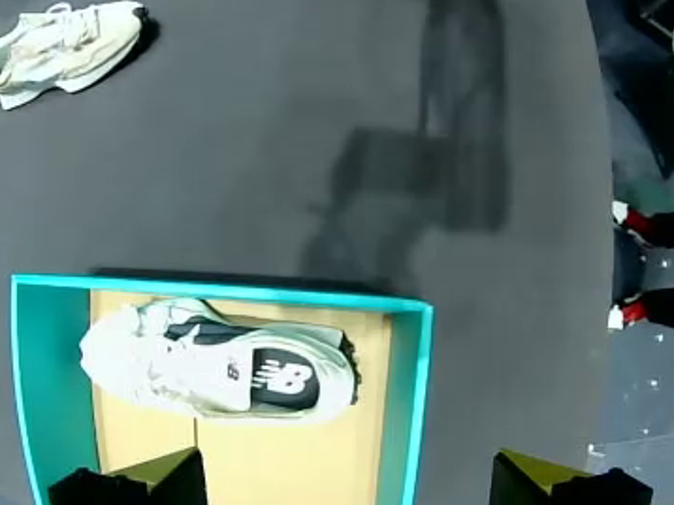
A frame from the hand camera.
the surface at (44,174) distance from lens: 17.0 inches
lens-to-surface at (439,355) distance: 16.2 inches
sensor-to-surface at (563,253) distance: 16.6 inches
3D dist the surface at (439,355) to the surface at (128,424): 14.7 inches
